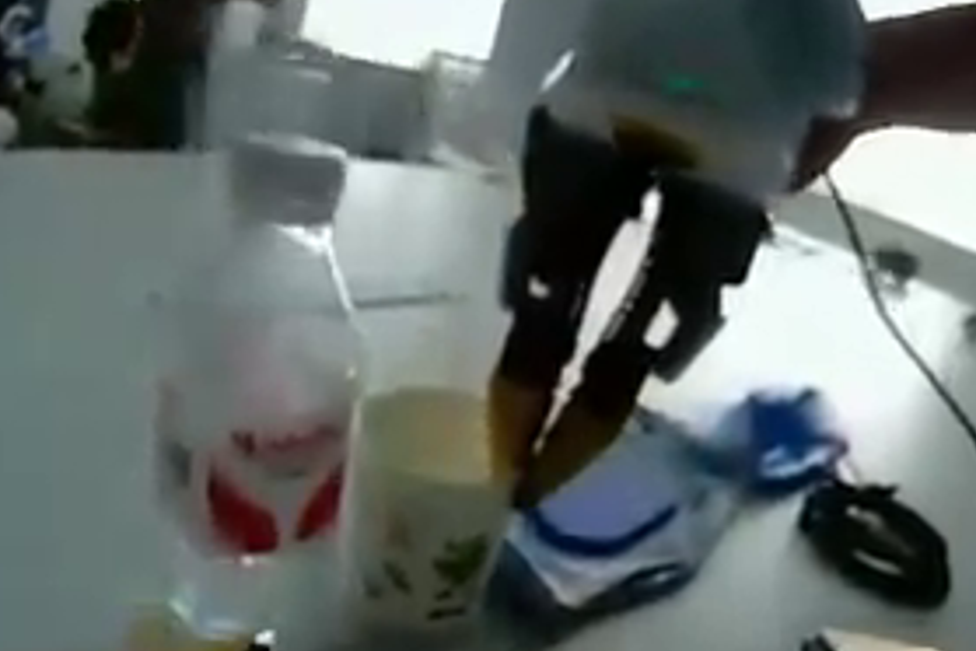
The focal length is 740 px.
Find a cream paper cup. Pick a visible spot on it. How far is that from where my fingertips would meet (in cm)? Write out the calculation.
Where the fingertips would meet: pixel (504, 618), depth: about 12.4 cm
Cream paper cup: pixel (432, 498), depth: about 23.9 cm
Forward = object depth - fingertip depth = 23.9 - 12.4 = 11.5 cm
Right of the fingertips: about -2.6 cm
Down from the fingertips: about 0.4 cm
Straight-line distance = sqrt(forward^2 + right^2 + down^2) = sqrt(11.5^2 + (-2.6)^2 + 0.4^2) = 11.8 cm
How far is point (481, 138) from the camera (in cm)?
214.5
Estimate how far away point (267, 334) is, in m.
0.186
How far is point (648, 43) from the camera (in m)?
0.179
